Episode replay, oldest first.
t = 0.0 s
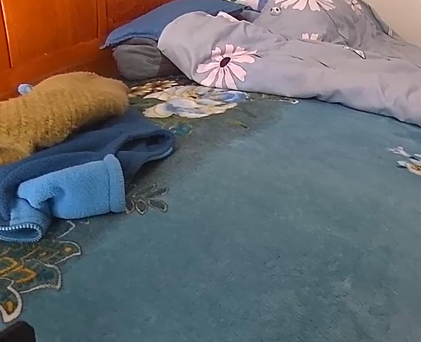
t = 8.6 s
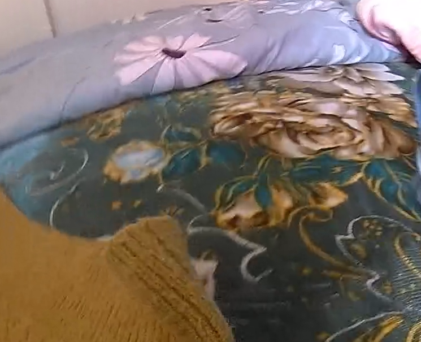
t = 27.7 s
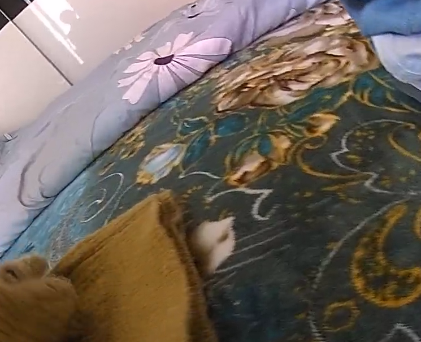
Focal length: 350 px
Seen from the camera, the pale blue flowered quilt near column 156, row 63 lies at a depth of 0.558 meters.
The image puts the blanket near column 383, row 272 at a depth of 0.154 meters.
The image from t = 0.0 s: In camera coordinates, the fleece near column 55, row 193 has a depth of 0.289 meters.
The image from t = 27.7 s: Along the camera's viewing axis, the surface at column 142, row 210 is 0.266 meters out.
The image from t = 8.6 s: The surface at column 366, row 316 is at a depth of 0.172 meters.
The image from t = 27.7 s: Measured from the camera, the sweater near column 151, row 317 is 0.185 meters away.
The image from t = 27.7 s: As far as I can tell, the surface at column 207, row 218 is 0.269 meters from the camera.
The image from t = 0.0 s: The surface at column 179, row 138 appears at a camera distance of 0.482 meters.
